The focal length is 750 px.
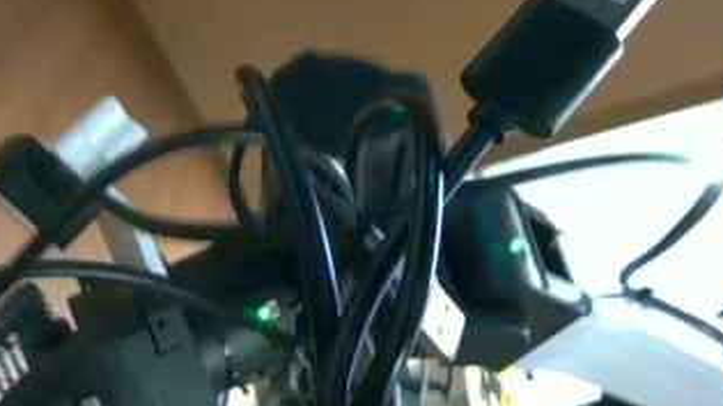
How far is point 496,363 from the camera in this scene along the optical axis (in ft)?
1.10

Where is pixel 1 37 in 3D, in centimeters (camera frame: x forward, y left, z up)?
(60.2, 29.6, 13.5)

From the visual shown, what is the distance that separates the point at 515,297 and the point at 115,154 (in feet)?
0.58

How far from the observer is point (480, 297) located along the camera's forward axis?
1.063 ft

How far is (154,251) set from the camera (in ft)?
0.99

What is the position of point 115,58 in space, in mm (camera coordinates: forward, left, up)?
(786, 262, 154)

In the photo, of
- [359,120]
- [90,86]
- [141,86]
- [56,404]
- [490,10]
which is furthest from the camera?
[490,10]

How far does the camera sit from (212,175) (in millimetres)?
941

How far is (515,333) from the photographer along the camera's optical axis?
328 mm

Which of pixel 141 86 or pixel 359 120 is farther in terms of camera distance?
pixel 141 86

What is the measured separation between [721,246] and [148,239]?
305.4cm

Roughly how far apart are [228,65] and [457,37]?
0.947 ft

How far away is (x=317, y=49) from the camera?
934 mm

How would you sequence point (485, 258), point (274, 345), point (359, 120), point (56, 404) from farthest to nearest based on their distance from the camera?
point (485, 258)
point (274, 345)
point (359, 120)
point (56, 404)

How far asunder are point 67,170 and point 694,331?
13.53 inches

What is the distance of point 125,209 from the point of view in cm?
28.1

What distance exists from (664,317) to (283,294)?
224mm

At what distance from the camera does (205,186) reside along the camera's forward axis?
90.7 centimetres

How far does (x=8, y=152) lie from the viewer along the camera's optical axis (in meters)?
0.26

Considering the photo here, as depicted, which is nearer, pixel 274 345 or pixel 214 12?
pixel 274 345

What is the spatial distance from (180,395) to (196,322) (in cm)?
3.4

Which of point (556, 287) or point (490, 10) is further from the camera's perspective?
point (490, 10)

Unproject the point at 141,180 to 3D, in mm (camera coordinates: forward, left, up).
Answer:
(758, 225, 24)
